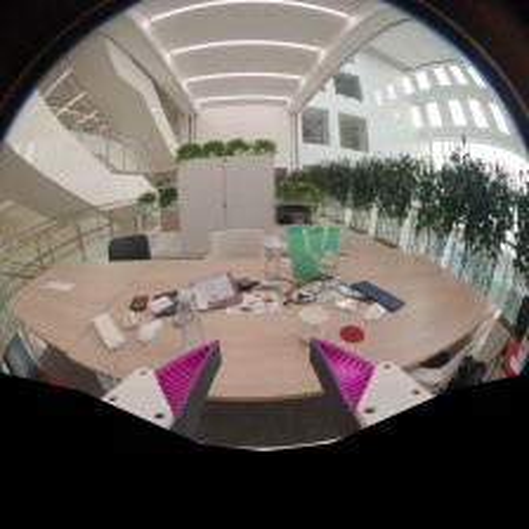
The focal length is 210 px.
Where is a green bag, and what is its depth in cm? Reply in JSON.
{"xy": [315, 251], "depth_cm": 101.0}
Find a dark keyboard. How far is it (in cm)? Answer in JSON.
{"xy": [383, 298], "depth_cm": 81.0}
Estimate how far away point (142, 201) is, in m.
3.004
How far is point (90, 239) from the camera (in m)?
3.132
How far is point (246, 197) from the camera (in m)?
3.158
